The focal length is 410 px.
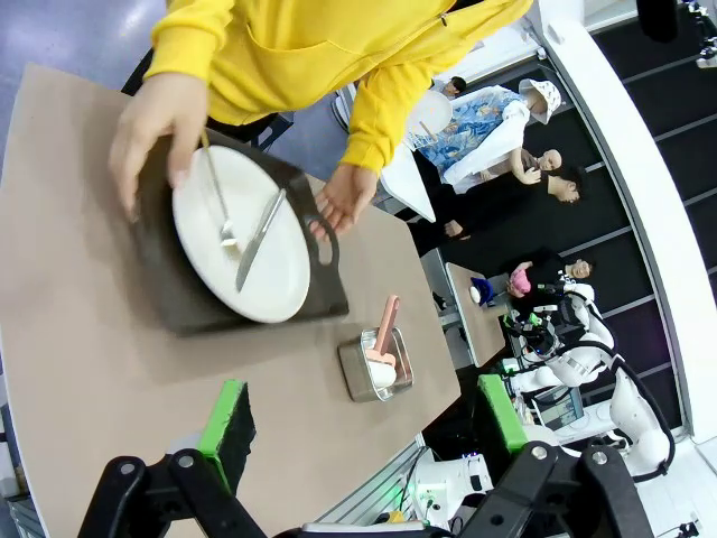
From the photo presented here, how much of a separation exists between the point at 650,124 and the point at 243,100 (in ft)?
14.793

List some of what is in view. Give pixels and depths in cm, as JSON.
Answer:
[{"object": "table", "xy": [78, 337], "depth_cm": 30.8}, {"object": "tin", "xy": [359, 372], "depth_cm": 65.6}, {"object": "tray", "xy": [185, 308], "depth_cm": 43.4}, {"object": "plate", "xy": [263, 263], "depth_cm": 56.7}]

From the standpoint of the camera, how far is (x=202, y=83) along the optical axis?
384mm

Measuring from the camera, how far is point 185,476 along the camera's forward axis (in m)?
0.087

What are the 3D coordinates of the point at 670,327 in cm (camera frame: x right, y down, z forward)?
(333.7, 56.2, 341.1)

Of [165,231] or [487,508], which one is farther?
[165,231]

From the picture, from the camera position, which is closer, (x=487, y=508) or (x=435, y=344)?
(x=487, y=508)

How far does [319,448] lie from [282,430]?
79 mm

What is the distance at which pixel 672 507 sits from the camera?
2.352 metres

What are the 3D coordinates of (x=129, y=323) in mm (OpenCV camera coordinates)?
(-229, 48, 363)

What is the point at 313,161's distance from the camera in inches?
113.33

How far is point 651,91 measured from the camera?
3314 millimetres

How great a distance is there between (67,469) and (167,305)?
0.211 metres

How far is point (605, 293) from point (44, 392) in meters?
4.795

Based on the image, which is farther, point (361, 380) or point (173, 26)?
point (361, 380)

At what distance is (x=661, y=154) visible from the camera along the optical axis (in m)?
3.345

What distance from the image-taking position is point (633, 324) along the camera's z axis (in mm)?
3774

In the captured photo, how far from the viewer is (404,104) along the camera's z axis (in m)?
0.703
